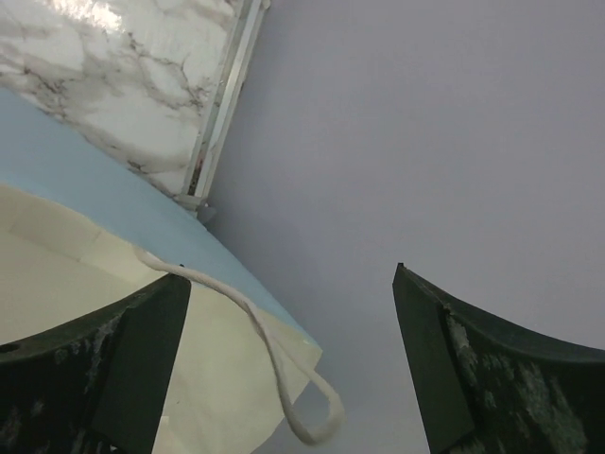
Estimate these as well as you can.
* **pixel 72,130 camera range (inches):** 14
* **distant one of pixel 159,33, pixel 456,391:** pixel 159,33
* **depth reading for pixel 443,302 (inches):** 4
